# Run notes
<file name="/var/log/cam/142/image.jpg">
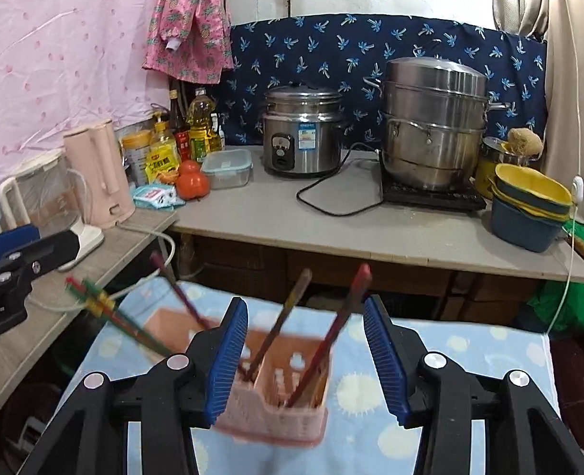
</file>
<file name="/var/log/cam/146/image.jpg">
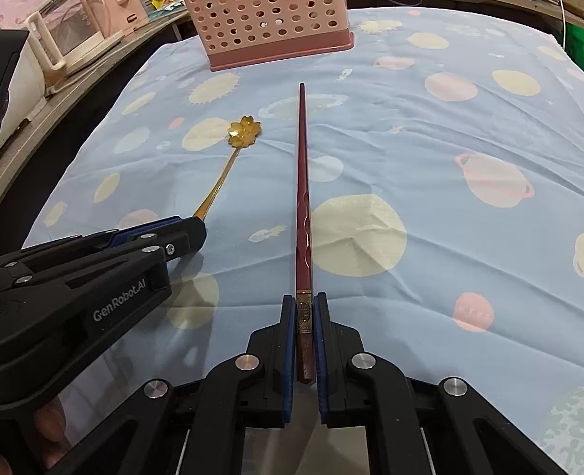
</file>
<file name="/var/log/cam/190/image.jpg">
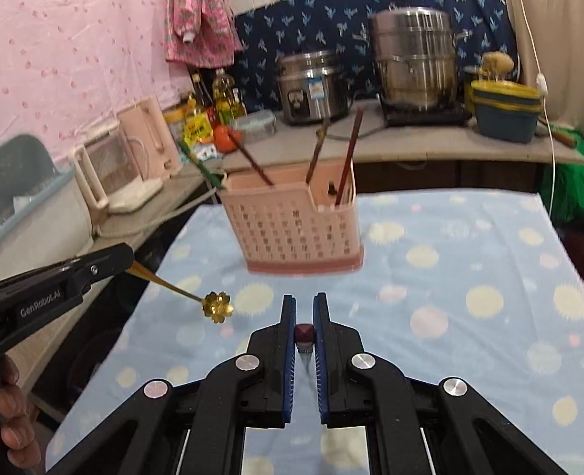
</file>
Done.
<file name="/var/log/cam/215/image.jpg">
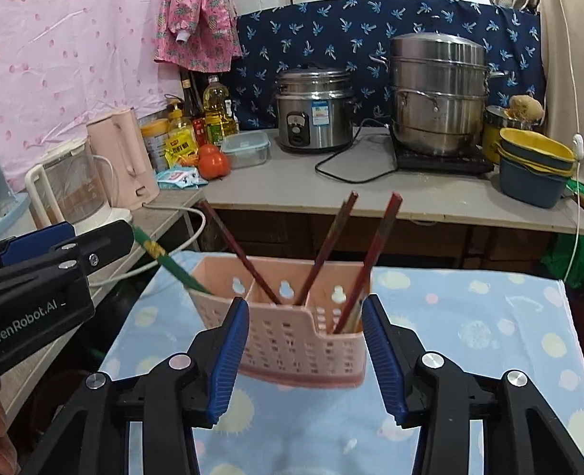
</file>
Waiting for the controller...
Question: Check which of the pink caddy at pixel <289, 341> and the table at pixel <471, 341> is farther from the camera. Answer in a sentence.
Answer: The table sits farther back.

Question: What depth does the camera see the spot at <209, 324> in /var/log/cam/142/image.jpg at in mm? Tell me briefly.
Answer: About 284 mm from the camera.

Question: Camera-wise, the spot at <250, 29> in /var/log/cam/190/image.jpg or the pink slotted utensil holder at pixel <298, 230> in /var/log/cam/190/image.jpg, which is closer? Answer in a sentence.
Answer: The pink slotted utensil holder at pixel <298, 230> in /var/log/cam/190/image.jpg is nearer the lens.

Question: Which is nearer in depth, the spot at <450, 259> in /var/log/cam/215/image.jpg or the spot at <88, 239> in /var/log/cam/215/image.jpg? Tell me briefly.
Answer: Closer: the spot at <88, 239> in /var/log/cam/215/image.jpg

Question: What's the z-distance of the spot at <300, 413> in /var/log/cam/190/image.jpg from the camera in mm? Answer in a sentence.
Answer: It's 267 mm away.

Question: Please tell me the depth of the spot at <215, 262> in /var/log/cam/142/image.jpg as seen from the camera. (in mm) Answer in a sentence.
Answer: The depth is 851 mm.

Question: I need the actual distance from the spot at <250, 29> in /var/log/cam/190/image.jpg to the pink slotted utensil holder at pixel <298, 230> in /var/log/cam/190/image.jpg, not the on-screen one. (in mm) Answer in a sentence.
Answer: That's roughly 1128 mm.

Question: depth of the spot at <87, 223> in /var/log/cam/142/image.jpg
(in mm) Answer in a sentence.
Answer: I'd say 581 mm.

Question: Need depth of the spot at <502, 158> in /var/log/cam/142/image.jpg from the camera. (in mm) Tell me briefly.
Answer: Maybe 678 mm.

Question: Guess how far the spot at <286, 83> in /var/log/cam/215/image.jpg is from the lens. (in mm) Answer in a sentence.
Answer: That's 799 mm.

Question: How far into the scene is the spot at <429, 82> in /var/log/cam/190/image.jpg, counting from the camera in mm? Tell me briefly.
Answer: Around 710 mm.

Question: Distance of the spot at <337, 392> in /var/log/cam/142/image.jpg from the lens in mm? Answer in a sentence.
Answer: The spot at <337, 392> in /var/log/cam/142/image.jpg sits about 343 mm away.

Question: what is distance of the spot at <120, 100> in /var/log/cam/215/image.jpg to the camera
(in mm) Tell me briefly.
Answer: Looks like 811 mm.

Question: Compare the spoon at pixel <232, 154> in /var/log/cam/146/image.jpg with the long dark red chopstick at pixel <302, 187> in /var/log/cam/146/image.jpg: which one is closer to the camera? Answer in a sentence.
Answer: The long dark red chopstick sits closer.

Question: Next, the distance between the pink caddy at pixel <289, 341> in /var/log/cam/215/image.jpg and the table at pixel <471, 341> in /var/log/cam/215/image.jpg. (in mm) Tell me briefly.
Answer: roughly 253 mm

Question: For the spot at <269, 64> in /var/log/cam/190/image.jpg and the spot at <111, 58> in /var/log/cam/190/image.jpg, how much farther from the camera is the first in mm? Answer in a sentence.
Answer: My estimate is 392 mm.

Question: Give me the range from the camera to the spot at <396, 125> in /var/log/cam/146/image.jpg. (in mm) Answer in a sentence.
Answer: The depth is 187 mm.

